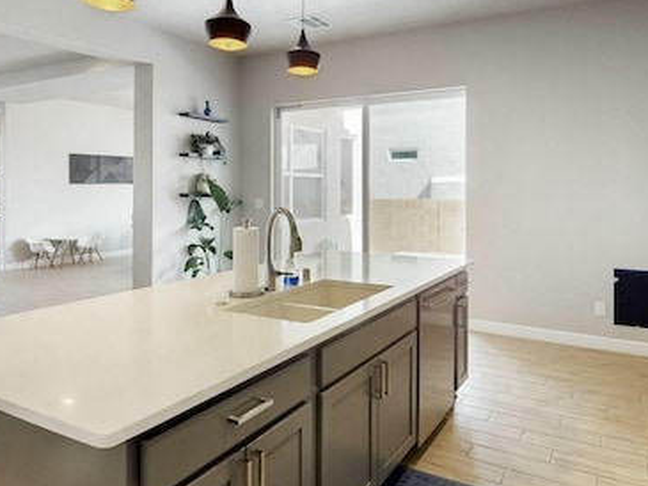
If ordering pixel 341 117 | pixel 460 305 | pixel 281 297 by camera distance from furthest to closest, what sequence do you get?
pixel 341 117 > pixel 460 305 > pixel 281 297

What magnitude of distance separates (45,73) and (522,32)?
5460mm

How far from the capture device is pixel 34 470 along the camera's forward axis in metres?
1.26

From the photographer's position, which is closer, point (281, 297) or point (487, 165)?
point (281, 297)

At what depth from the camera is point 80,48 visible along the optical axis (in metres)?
4.40

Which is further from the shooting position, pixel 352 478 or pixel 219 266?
pixel 219 266

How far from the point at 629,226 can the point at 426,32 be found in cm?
253

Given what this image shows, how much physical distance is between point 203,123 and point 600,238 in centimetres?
410

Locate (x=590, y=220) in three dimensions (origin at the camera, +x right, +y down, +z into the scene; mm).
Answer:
(2257, -206, 4419)

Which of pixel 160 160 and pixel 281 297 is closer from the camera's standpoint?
pixel 281 297

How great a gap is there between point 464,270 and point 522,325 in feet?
6.53

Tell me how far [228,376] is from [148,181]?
4.24 m

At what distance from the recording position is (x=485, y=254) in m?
4.87

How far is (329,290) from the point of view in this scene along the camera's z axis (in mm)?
2588

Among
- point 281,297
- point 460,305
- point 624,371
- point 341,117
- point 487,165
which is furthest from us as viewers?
point 341,117

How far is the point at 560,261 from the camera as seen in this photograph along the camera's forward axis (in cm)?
457

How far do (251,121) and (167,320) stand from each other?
4650 millimetres

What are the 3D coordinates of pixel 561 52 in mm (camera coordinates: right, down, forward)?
(2069, -1671, 4371)

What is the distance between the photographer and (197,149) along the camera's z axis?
17.9 ft

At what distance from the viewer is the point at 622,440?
294 centimetres

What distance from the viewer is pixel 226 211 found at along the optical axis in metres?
5.76

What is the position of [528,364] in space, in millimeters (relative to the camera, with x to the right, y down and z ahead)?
(1554, 905, 4083)

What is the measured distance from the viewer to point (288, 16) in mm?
4611
